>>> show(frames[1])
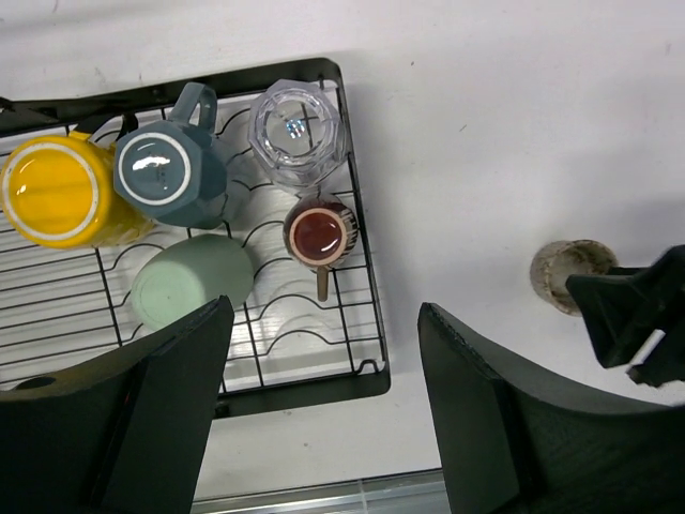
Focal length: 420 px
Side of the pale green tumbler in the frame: left.
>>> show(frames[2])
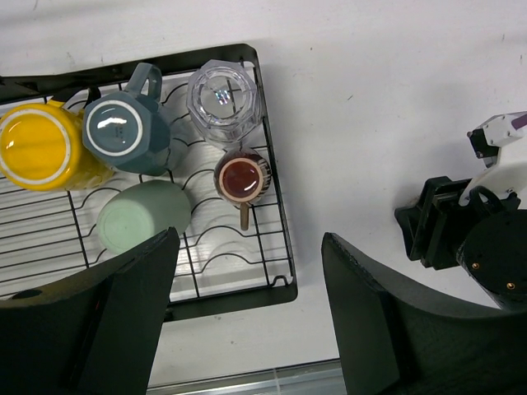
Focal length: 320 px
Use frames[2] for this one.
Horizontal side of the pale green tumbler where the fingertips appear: right
